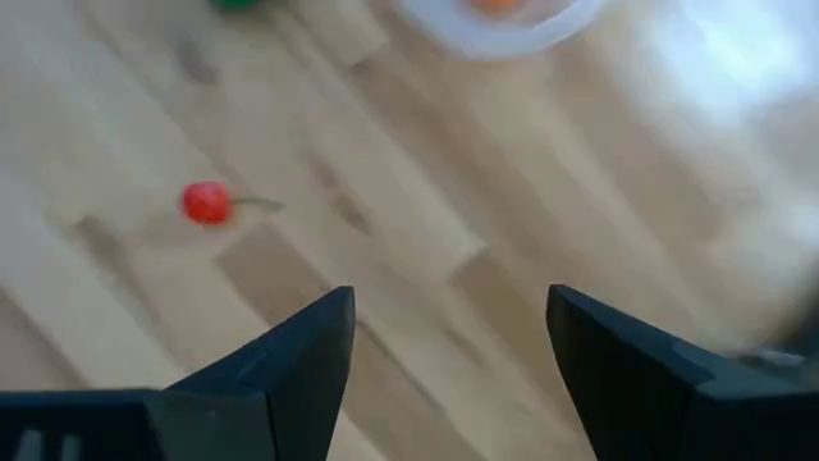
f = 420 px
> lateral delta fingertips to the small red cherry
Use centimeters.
13.4 left
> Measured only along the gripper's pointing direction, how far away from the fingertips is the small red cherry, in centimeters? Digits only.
14.0
